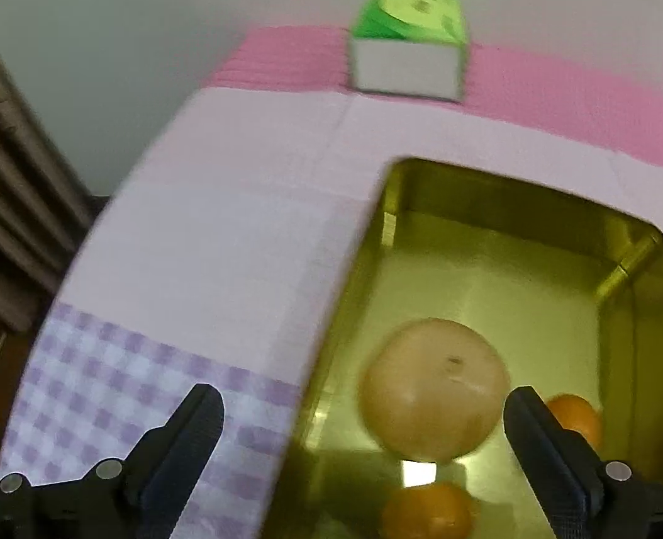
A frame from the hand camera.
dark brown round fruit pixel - Not in this picture.
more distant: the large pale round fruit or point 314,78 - Point 314,78.
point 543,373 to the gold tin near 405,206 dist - 13 centimeters.
